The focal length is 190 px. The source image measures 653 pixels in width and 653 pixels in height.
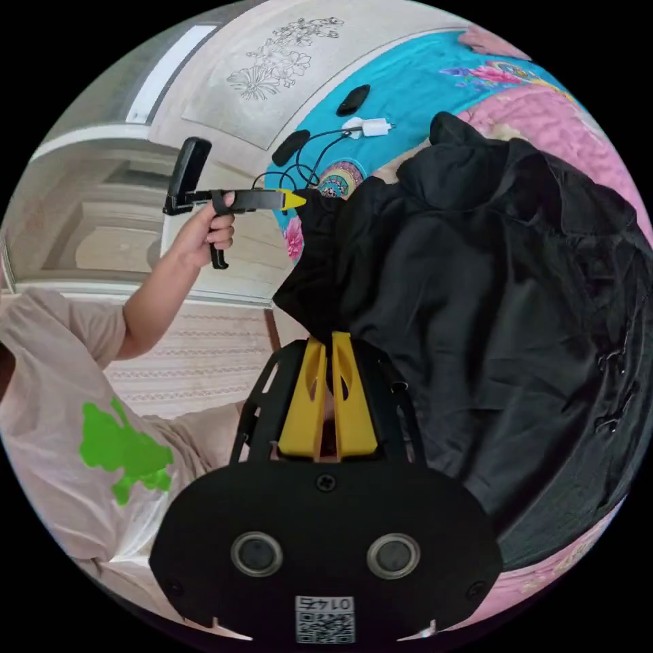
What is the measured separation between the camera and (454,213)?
0.548 ft

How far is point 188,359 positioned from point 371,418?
1.460 metres

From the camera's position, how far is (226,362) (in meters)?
1.332

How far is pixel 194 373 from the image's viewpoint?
1132mm

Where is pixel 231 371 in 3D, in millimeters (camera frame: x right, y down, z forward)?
(-699, 290, 1328)

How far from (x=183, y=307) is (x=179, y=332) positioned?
22.8 centimetres

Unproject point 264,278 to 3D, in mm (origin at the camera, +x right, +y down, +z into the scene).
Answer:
(-495, -449, 1493)

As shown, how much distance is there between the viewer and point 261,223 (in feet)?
3.373

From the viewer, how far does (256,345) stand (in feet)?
5.142

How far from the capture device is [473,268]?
0.497 ft

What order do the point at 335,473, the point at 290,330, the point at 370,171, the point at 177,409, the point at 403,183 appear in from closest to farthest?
the point at 335,473 → the point at 403,183 → the point at 370,171 → the point at 177,409 → the point at 290,330

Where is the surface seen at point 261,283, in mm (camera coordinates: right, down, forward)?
(-528, -419, 1528)

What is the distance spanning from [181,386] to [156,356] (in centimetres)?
26.6

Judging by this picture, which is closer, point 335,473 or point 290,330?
point 335,473

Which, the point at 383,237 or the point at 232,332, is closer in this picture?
the point at 383,237

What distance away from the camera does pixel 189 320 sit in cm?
125.6

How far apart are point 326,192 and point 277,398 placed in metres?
0.444

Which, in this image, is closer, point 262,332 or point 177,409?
point 177,409

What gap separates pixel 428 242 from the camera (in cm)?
18.0

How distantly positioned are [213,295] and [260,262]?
0.509 m

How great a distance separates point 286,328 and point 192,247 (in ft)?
4.729

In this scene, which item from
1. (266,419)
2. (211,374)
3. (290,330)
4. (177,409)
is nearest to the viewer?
(266,419)

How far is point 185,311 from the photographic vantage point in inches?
49.66
